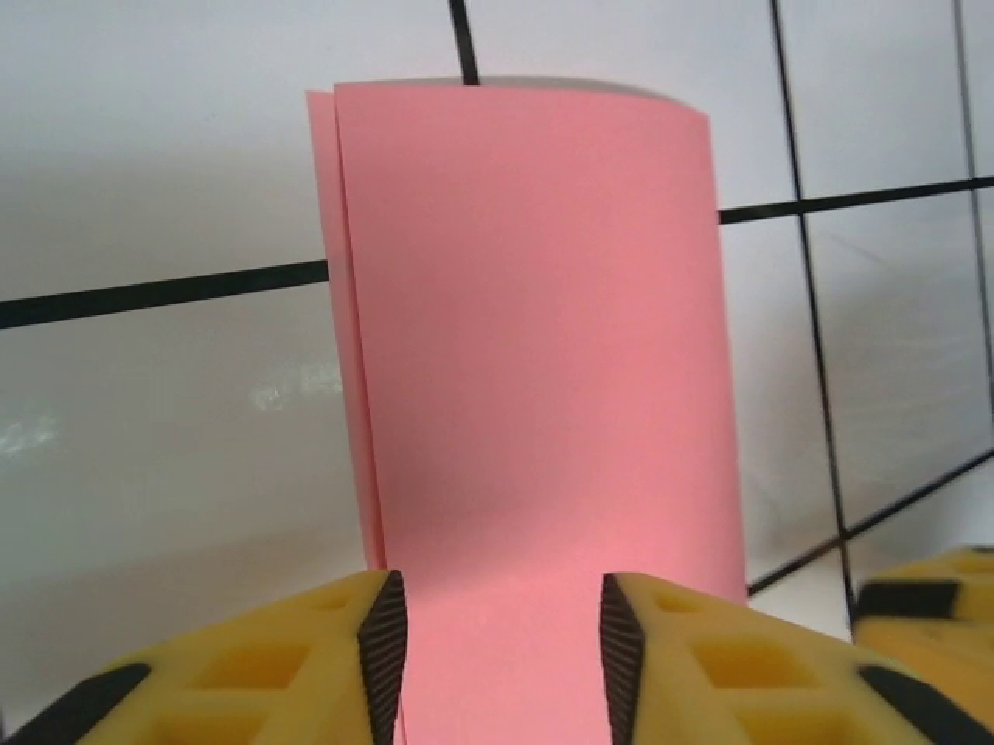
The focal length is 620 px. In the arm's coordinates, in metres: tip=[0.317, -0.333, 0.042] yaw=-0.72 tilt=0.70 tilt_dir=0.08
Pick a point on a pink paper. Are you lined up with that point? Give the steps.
Pink paper: at (533, 340)
Where the gripper would land if lowered vertically: (422, 552)
Offset right in the image ≈ 0.025 m
Offset up in the image ≈ 0.042 m
Image right, in the arm's axes = (cos(yaw), sin(yaw)) = (cos(-0.72), sin(-0.72)) = (0.752, -0.659)
Image up, in the arm's axes = (-sin(yaw), cos(yaw)) = (0.659, 0.752)
Move = offset right × image right + offset up × image up = 0.025 × (0.752, -0.659) + 0.042 × (0.659, 0.752) = (0.046, 0.015) m
Target = tip + move = (0.317, -0.333) + (0.046, 0.015) = (0.363, -0.318) m
Distance to move = √(0.046² + 0.015²) = 0.048 m
Lined up (within 0.02 m)? 0.048 ≥ 0.02, so no
